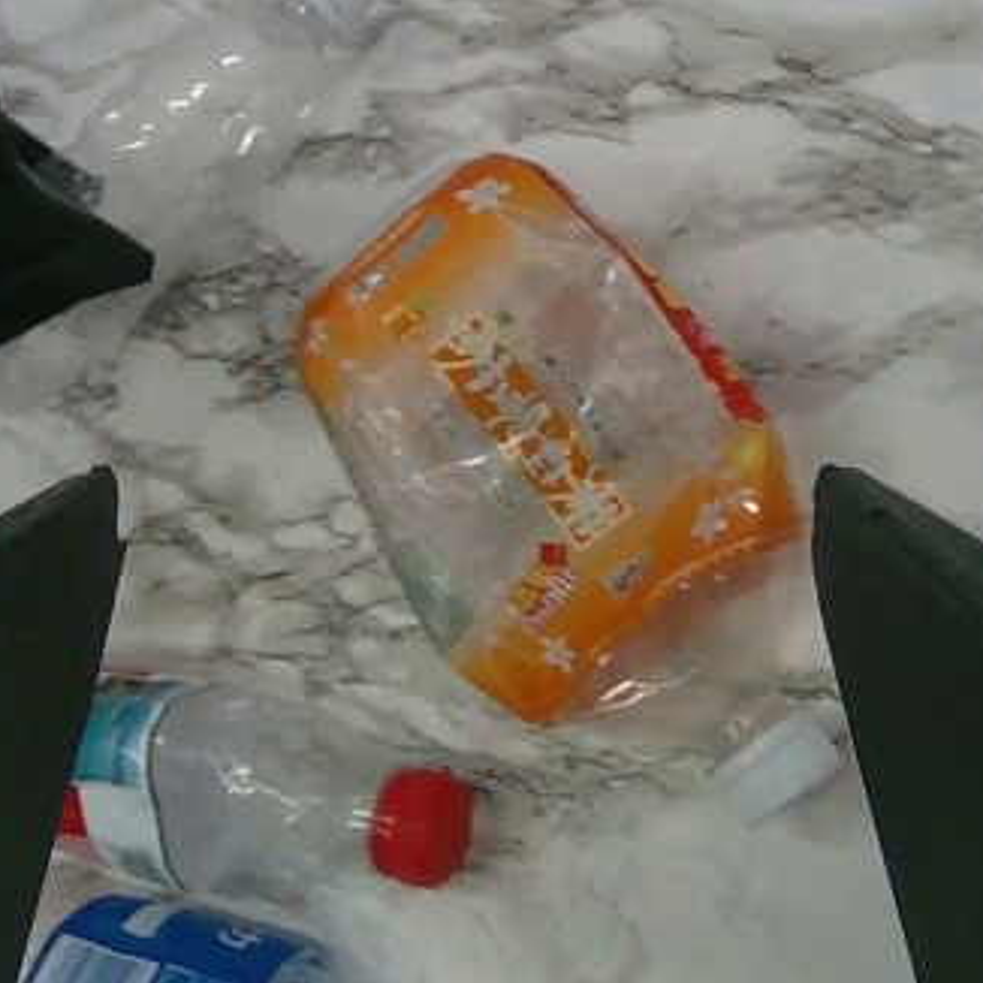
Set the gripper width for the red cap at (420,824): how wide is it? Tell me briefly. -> Around 2.8 centimetres across.
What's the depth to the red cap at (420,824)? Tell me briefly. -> That's 33.3 centimetres.
